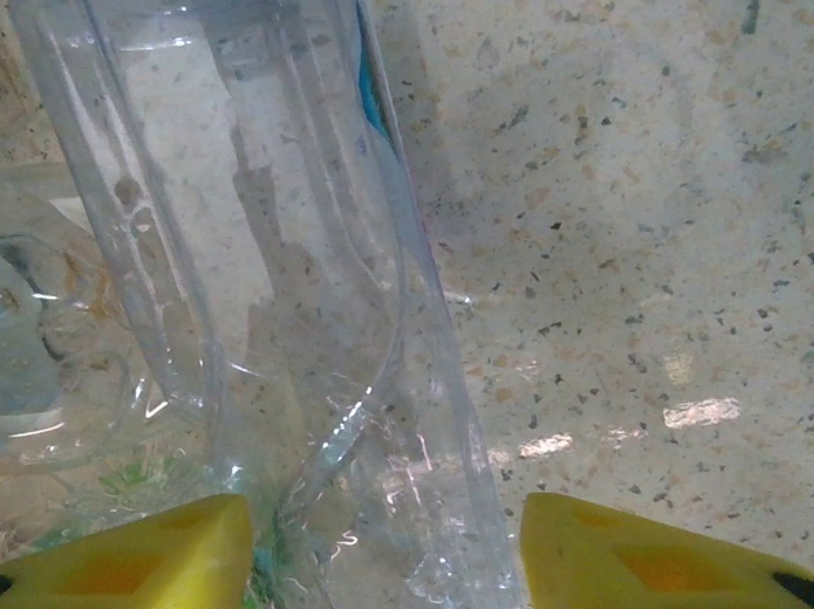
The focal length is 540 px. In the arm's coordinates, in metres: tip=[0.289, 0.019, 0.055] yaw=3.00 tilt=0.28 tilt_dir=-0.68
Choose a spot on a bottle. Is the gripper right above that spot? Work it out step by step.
Bottle: at (224, 118)
Going straight down, the gripper lands at: (428, 401)
Offset right in the image ≈ -0.049 m
Offset up in the image ≈ 0.068 m
Image right, in the arm's axes = (cos(yaw), sin(yaw)) = (cos(3.00), sin(3.00)) = (-0.990, 0.141)
Image up, in the arm's axes = (-sin(yaw), cos(yaw)) = (-0.141, -0.990)
Move = offset right × image right + offset up × image up = -0.049 × (-0.990, 0.141) + 0.068 × (-0.141, -0.990) = (0.039, -0.074) m
Target = tip + move = (0.289, 0.019) + (0.039, -0.074) = (0.328, -0.055) m
Length of the move = √(0.039² + (-0.074)²) = 0.084 m
Lined up (within 0.02 m)? 0.084 ≥ 0.02, so no
